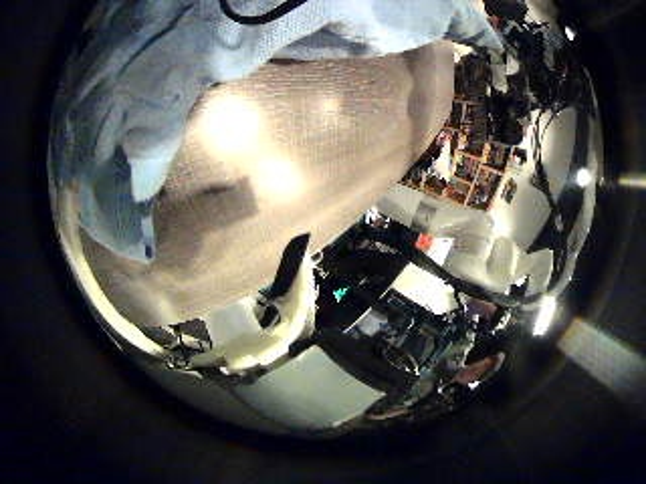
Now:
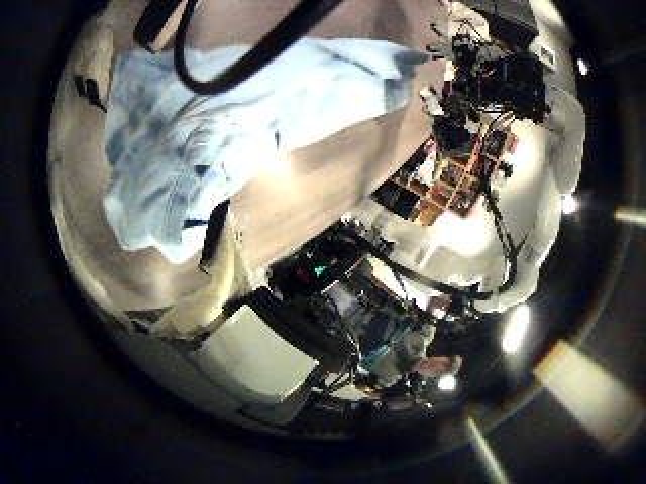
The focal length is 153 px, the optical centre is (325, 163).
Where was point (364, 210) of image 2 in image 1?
[397, 200]
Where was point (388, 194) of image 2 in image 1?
hidden
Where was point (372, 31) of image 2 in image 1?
out of view
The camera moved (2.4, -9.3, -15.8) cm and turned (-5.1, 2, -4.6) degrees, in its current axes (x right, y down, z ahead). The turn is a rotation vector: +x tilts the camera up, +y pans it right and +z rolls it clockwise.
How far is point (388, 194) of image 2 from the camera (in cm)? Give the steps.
In image 1: hidden, so can't triangulate
Depth by eye ≈ 222.0 cm
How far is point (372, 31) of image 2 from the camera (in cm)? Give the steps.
In image 1: out of view, so can't triangulate
Depth by eye ≈ 19.9 cm
